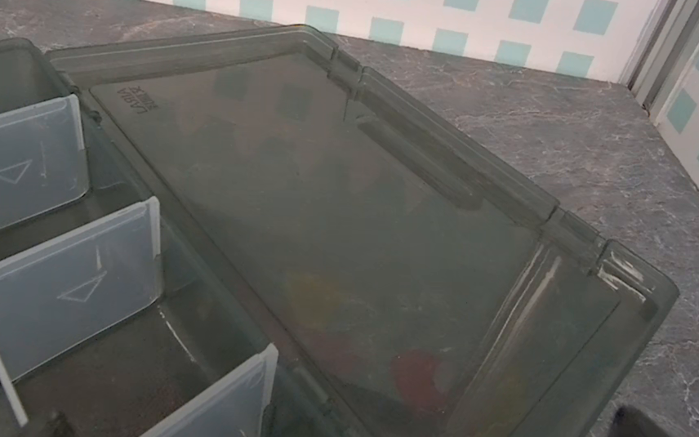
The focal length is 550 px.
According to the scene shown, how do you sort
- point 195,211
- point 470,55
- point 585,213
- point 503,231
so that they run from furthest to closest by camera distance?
point 470,55, point 585,213, point 503,231, point 195,211

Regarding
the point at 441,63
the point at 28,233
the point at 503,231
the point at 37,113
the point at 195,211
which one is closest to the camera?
the point at 37,113

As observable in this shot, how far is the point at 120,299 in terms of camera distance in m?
0.22

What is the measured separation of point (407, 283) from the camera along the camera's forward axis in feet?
0.90

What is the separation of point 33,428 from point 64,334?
0.13m

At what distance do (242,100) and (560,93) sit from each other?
0.26 metres

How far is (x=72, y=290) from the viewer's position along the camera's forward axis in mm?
199

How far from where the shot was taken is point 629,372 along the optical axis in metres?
0.26

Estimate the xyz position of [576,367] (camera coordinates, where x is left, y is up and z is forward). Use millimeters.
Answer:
(-98, -58, 249)

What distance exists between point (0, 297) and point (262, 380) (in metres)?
0.09

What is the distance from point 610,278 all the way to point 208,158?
0.23 m

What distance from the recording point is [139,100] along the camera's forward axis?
0.997 feet

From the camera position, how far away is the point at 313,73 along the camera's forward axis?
38.6 cm

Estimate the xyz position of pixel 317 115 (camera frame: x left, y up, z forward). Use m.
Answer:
(0.021, 0.064, 0.353)

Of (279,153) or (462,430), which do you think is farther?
(279,153)

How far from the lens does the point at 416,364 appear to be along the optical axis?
0.805ft

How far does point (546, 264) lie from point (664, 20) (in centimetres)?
29.6

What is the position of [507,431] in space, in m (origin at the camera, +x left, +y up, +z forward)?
(-0.063, -0.078, 0.233)

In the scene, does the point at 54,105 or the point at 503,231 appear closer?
the point at 54,105

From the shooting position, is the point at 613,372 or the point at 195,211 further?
the point at 195,211

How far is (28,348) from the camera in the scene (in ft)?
0.66

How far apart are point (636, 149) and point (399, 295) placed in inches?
9.52

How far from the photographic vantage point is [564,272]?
0.30 meters
